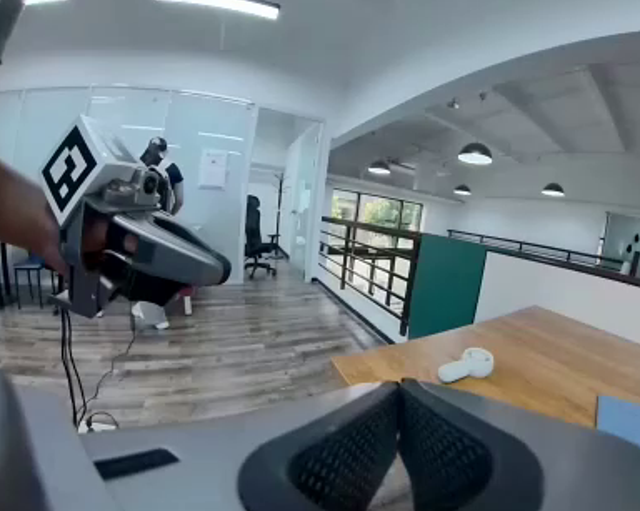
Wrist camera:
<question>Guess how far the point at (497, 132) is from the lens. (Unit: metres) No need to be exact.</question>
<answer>4.3 meters</answer>
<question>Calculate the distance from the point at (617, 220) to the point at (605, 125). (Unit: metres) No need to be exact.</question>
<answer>2.2 meters</answer>
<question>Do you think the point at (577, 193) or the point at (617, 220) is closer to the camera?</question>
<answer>The point at (617, 220)</answer>
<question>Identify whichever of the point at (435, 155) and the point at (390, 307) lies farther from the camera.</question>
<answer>The point at (435, 155)</answer>
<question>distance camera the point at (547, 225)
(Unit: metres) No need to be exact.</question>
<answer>4.5 meters</answer>
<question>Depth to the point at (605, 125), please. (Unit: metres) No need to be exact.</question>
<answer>2.3 meters</answer>
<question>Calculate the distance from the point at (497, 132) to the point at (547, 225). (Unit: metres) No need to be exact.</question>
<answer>2.7 meters</answer>
